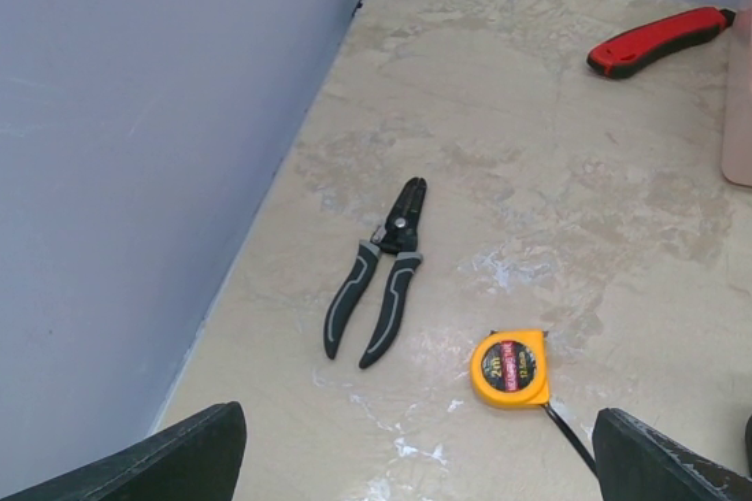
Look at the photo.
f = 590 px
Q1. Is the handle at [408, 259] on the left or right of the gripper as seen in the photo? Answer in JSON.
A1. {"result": "left"}

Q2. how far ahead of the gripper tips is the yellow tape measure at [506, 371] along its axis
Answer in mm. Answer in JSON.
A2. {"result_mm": 180}

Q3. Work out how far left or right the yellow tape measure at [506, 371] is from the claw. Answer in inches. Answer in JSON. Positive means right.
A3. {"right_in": 2.0}

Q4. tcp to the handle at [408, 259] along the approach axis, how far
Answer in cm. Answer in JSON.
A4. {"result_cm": 28.1}

